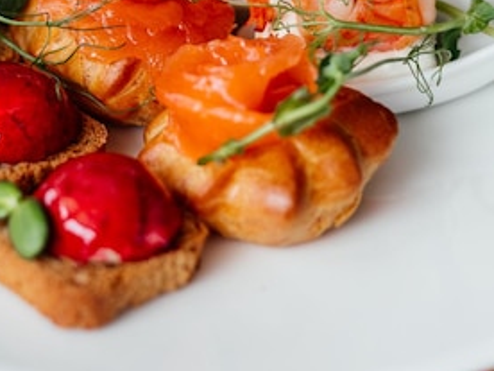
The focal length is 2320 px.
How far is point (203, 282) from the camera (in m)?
0.49
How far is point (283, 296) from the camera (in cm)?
48.5
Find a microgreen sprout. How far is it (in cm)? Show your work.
Location: (296, 106)
Opposite edges: (203, 163), (362, 52)
Apparent size = sqrt((362 - 203)^2 + (163 - 52)^2) = 194 px
True size ≈ 4.1 cm
Depth = focal length * true size / apparent size = 2320 * 4.1 / 194 = 49.0 cm
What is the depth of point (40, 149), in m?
0.52
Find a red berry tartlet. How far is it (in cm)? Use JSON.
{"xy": [88, 241], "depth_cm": 48.8}
